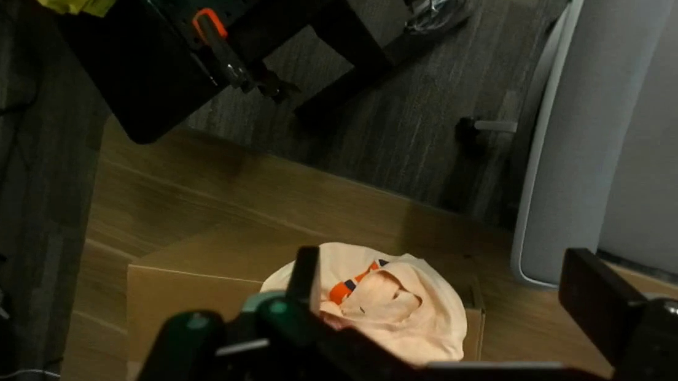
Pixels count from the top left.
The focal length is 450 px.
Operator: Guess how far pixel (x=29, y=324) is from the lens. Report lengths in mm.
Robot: Pixel (x=29, y=324) sits about 1949 millimeters away.
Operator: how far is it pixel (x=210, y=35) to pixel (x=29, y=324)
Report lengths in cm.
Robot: Roughly 196.9 centimeters in a straight line.
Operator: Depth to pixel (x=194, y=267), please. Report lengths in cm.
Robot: The camera is 60.0 centimeters from pixel (x=194, y=267).
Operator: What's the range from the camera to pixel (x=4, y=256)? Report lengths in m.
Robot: I'd estimate 1.923 meters.
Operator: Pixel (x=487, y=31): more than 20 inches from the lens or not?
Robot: Yes
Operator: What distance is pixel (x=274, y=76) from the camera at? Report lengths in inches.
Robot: About 24.6 inches from the camera.
